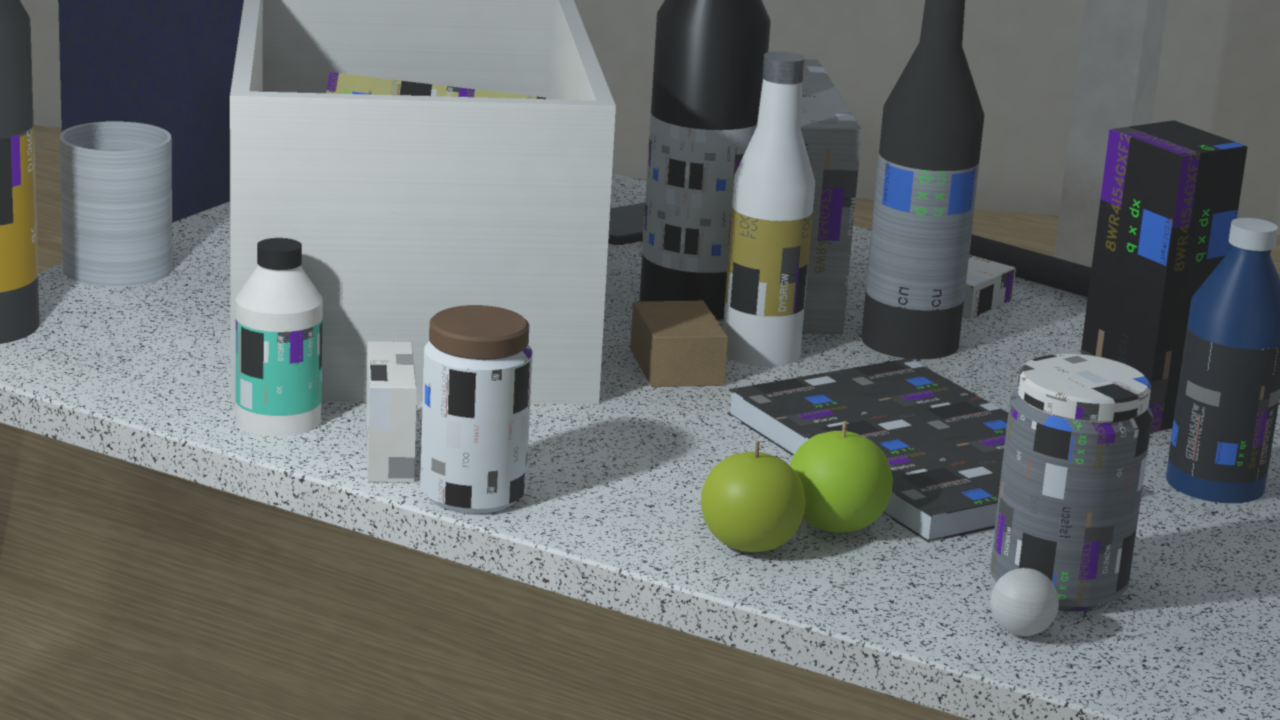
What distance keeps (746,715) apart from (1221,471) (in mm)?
1248

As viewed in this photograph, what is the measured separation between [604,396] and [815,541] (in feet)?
0.88

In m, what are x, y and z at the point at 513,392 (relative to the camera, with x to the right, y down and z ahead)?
(-0.080, 0.020, 1.563)

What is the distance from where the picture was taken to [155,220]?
6.386 feet

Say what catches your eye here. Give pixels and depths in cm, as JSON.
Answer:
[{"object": "box", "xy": [390, 412], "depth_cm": 160.8}]

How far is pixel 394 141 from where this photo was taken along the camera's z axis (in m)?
1.69

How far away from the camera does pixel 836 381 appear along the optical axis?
1792 mm

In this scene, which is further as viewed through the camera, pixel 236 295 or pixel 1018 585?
pixel 236 295

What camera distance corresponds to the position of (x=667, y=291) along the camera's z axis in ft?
6.40

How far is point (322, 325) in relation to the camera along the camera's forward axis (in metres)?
1.73

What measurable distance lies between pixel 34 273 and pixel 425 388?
1.345ft

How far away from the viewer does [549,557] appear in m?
1.55

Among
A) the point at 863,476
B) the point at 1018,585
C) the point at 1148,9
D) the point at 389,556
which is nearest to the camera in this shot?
the point at 1018,585

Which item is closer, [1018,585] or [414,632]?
[1018,585]

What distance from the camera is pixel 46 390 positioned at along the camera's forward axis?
5.707 feet

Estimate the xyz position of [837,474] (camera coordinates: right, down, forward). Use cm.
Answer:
(12.4, 7.2, 155.9)

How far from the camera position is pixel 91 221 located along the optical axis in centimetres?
192.9

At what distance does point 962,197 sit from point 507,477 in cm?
47.2
